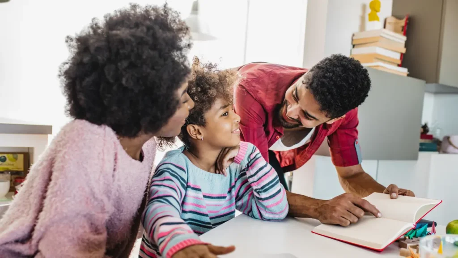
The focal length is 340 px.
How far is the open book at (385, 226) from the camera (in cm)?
76.9
